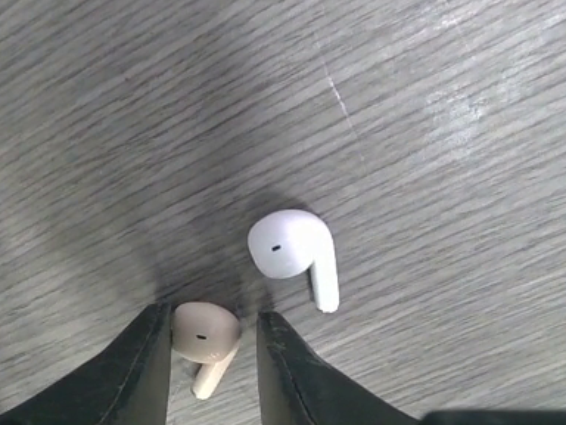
From where this photo was taken, how far away is the point at <413, 74>?
Answer: I'd say 12.6 cm.
How far does the camera sit from the point at <292, 161>?
Answer: Its depth is about 13.2 cm.
Depth estimate for the point at <143, 323>, please.
Answer: It's about 12.8 cm away.
